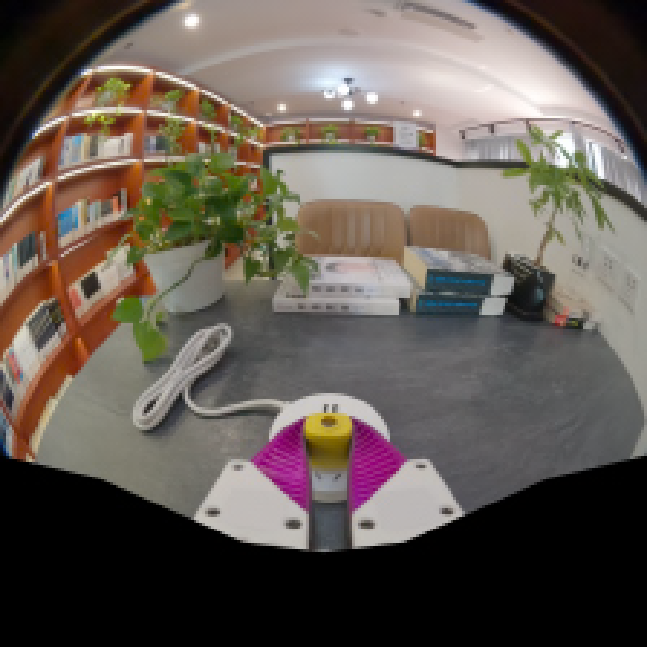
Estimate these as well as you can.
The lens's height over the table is 21.0cm.
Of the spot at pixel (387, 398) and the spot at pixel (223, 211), the spot at pixel (387, 398) is lower.
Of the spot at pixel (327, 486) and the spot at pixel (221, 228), the spot at pixel (327, 486) is lower.
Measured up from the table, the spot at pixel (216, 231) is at 14.5cm.
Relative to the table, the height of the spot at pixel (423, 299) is 3.0cm.
